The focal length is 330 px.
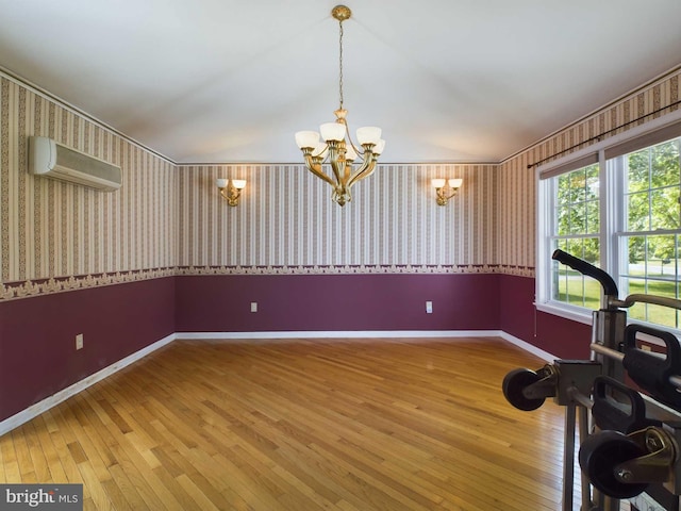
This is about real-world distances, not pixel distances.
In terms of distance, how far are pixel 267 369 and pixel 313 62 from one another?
9.48ft

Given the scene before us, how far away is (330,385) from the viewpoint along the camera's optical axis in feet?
9.71

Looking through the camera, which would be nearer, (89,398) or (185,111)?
(89,398)

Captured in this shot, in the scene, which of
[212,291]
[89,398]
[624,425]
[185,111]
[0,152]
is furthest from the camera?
[212,291]

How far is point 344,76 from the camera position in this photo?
2953mm

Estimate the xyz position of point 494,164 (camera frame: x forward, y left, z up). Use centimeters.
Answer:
(461, -215, 127)

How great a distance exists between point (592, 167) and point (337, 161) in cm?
245

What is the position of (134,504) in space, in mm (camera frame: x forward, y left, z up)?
(1576, 984, -1187)

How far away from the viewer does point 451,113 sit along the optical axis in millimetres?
3418

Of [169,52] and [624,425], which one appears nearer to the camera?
[624,425]

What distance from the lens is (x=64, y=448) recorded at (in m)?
2.02

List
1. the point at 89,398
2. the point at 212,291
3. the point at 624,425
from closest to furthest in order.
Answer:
the point at 624,425
the point at 89,398
the point at 212,291

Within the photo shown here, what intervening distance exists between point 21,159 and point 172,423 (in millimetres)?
2186

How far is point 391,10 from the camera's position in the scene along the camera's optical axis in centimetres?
216

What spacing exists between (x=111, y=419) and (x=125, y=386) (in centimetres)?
66

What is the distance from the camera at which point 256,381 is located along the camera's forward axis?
3.06 metres

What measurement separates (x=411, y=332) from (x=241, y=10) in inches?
157

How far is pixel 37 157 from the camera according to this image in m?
2.42

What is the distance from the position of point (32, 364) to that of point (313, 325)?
289 centimetres

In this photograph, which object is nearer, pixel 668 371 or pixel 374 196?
pixel 668 371

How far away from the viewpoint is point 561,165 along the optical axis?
3.32 meters

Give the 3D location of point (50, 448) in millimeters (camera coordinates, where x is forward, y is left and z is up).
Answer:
(2021, 1777, -1183)

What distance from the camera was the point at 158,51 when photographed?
2.36 metres
